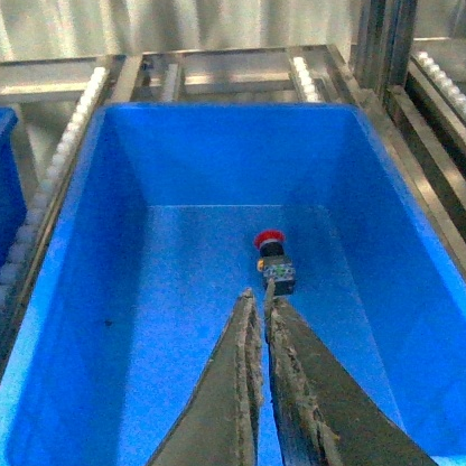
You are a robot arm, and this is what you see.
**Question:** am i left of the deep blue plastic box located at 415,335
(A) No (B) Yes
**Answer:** B

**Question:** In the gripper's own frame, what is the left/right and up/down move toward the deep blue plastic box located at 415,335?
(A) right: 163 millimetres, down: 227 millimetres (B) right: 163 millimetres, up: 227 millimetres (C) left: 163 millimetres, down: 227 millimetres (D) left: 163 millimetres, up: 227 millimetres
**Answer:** A

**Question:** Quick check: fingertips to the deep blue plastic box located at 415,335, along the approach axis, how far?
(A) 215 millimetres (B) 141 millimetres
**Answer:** A

